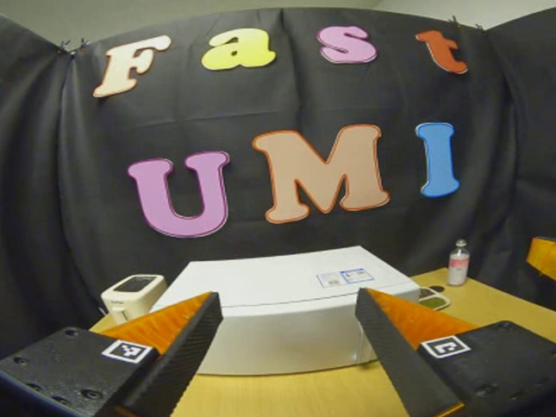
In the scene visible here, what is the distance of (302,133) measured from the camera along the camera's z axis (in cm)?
71.6

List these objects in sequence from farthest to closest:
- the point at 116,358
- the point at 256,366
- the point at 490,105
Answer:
the point at 490,105 > the point at 256,366 > the point at 116,358

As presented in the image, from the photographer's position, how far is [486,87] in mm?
629

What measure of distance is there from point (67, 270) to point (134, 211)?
1.192 ft

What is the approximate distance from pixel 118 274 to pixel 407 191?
3.030 ft

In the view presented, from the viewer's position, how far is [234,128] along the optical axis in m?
0.698

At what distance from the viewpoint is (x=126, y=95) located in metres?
0.653

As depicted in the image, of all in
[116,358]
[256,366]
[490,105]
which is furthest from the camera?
[490,105]

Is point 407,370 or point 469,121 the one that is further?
point 469,121

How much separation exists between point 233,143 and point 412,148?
521 mm

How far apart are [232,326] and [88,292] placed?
2.282ft

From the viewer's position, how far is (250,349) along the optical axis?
388 millimetres

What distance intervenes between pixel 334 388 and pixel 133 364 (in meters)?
0.439

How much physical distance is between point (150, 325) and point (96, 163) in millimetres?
776

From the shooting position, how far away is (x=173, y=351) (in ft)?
0.308

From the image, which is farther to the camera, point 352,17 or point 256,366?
point 352,17

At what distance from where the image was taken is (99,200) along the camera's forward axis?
2.293ft

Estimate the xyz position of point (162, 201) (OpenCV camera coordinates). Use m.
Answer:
(-0.321, -0.019, 0.717)

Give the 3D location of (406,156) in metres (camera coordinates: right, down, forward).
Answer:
(0.378, -0.169, 0.734)

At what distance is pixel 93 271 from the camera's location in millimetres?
722

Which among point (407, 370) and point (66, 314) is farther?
point (66, 314)

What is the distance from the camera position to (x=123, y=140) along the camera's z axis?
683mm

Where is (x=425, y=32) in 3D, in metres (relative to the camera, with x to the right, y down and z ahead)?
(0.509, -0.676, 0.657)
